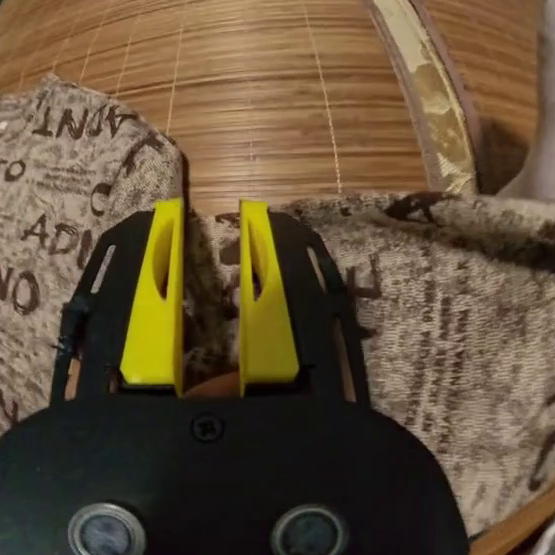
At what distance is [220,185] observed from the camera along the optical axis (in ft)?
0.703

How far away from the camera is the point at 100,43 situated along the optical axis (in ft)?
0.751

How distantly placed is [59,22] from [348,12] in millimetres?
477

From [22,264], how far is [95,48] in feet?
0.984

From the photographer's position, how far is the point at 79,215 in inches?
8.14

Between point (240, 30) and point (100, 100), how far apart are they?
0.181m

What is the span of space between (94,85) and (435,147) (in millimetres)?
379

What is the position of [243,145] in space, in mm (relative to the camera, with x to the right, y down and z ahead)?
(-26, -112, 218)

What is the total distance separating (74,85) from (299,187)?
0.284 meters

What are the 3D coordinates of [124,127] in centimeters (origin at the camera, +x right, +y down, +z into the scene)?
(-13.2, -12.9, 19.4)

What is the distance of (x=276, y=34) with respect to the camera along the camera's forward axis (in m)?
0.233

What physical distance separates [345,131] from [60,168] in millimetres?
286

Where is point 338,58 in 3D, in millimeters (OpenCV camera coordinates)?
(77, -219, 232)

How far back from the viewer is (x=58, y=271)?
0.203m

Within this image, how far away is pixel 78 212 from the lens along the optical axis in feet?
0.678

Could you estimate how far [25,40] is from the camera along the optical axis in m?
0.230

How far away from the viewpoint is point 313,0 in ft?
0.796

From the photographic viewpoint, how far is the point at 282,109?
22.3 centimetres
